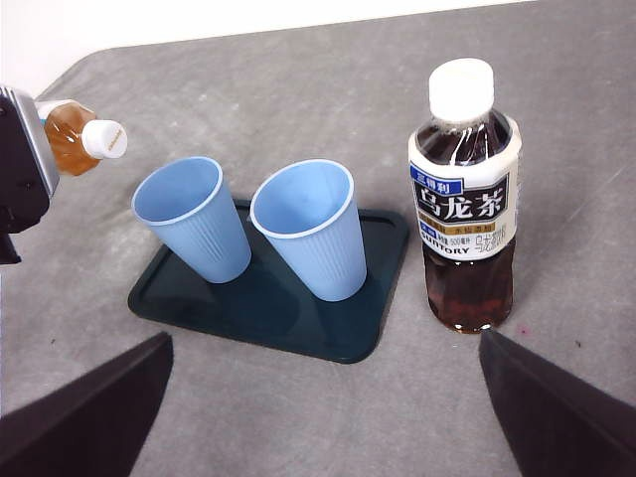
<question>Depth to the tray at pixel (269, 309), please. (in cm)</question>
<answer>The distance between the lens and the tray at pixel (269, 309) is 41 cm.</answer>
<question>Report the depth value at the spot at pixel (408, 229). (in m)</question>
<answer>The camera sees the spot at pixel (408, 229) at a depth of 0.43 m.</answer>
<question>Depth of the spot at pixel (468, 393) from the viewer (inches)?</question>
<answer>From the viewpoint of this photo, the spot at pixel (468, 393) is 13 in away.</answer>
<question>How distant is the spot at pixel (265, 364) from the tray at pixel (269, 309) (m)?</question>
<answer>The distance separating the tray at pixel (269, 309) and the spot at pixel (265, 364) is roughly 0.05 m.</answer>
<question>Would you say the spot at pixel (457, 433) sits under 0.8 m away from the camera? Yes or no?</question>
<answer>Yes.</answer>
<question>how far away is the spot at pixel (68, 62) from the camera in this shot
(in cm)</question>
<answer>The distance between the lens and the spot at pixel (68, 62) is 98 cm.</answer>
